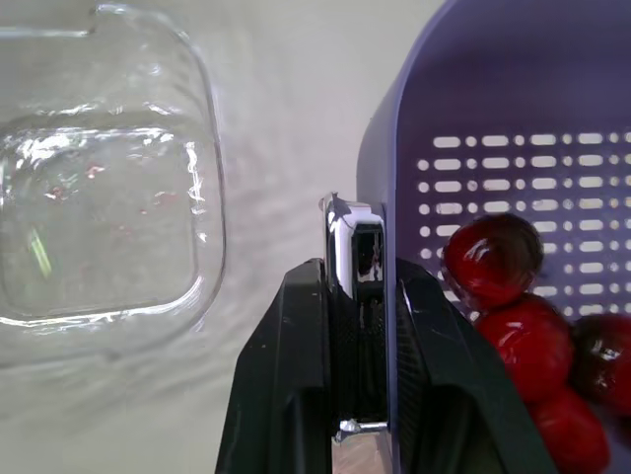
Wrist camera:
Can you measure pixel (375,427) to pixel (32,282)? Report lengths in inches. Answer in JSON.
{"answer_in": 8.7}
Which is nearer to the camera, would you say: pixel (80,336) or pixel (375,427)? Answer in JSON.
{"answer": "pixel (375,427)"}
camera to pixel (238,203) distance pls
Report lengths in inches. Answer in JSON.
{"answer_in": 9.2}
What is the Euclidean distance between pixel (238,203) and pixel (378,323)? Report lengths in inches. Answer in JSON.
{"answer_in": 7.0}
